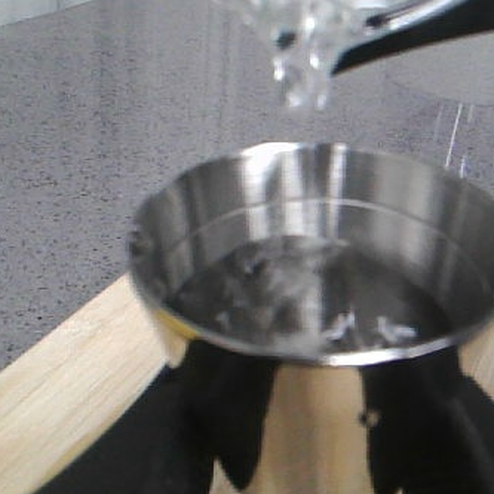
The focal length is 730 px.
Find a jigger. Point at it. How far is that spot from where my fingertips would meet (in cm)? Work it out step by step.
Where the fingertips would meet: at (312, 391), depth ≈ 11.6 cm
Jigger: at (316, 281), depth ≈ 10.8 cm
Ahead = object depth − fingertip depth = 10.8 − 11.6 = -0.8 cm
Right of the fingertips ≈ 0.1 cm
Down from the fingertips ≈ -1.9 cm
Straight-line distance = √(ahead² + right² + down²) = √((-0.8)² + 0.1² + (-1.9)²) = 2.1 cm
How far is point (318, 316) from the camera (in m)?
0.107
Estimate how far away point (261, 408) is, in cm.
7.5
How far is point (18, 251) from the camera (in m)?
0.371
